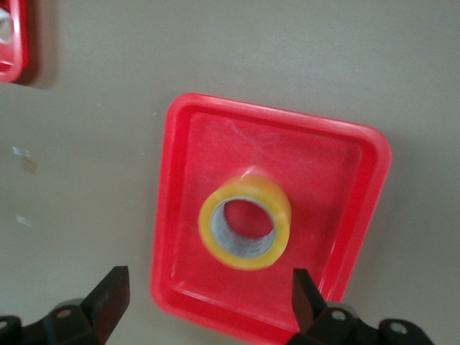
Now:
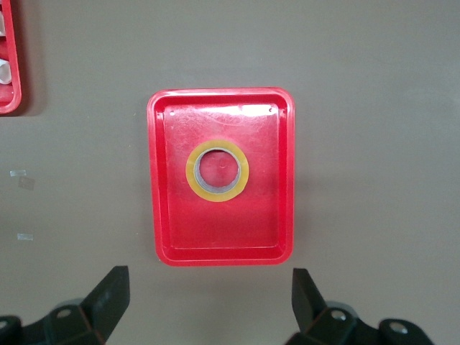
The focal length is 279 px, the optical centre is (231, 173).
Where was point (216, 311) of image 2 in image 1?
out of view
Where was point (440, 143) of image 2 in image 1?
out of view
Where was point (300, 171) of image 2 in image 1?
[368, 252]
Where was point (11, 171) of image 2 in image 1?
[15, 148]
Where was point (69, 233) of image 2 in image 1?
[65, 232]
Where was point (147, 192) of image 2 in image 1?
[155, 215]
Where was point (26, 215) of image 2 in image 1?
[26, 200]
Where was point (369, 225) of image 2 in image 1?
out of view
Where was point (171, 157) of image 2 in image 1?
[191, 182]
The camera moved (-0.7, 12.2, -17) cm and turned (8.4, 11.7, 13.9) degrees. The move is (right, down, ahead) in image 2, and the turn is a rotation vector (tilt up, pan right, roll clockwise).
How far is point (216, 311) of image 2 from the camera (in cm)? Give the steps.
Match in image 1: out of view, so can't triangulate
Estimated depth ≈ 58.3 cm
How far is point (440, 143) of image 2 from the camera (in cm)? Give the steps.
Match in image 1: out of view, so can't triangulate
Estimated depth ≈ 52.9 cm
